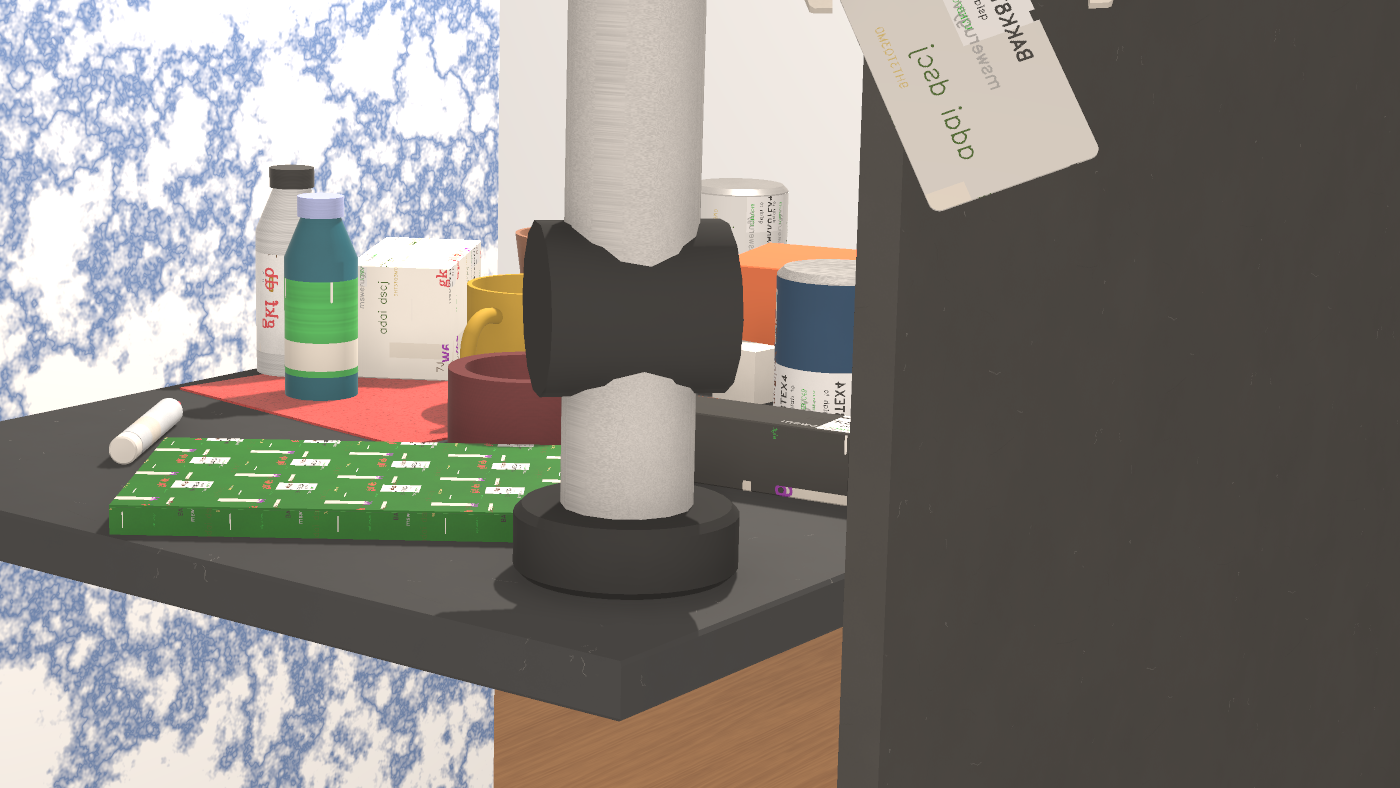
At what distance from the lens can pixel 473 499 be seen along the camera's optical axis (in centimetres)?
139.7

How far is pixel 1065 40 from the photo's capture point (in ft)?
3.740

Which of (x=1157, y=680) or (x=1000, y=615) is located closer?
(x=1000, y=615)

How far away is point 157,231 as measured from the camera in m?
2.130

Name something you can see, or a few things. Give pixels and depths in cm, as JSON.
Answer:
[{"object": "book", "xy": [332, 489], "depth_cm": 141.1}, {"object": "bottle", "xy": [321, 303], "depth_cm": 168.4}]

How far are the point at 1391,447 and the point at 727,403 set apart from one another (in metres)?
0.392

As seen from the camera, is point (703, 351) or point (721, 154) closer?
point (703, 351)

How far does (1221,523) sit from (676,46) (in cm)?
37.9

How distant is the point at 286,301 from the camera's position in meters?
1.696

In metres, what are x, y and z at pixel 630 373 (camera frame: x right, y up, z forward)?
(-0.034, 0.010, 1.272)

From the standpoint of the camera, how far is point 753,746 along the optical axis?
3.737 meters

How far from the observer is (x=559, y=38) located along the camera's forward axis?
4.479 m

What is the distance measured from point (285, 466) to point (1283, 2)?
0.591 metres

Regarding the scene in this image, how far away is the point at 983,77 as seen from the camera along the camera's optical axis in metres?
0.793

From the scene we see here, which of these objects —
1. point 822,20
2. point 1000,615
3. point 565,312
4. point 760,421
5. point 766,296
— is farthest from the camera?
point 822,20

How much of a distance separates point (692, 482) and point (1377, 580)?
1.571 feet

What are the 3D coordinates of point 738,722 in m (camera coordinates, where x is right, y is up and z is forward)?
(0.056, -0.479, 3.837)

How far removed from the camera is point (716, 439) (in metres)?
1.498
